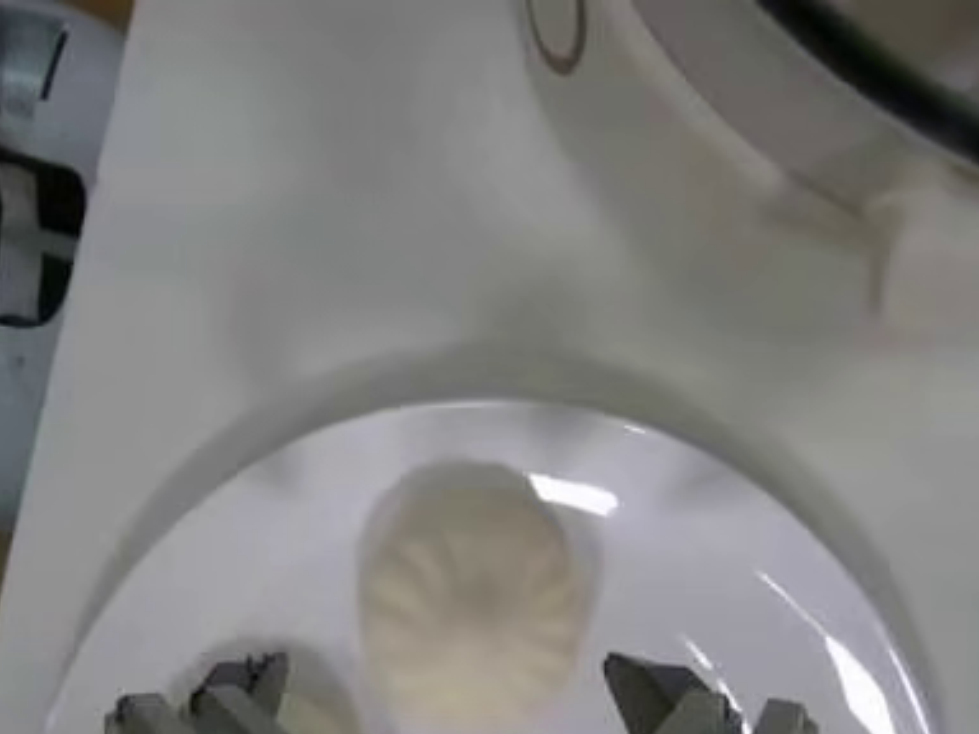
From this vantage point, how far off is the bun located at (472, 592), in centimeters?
It's 30.5 cm away.
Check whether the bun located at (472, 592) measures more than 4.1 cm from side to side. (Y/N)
Y.
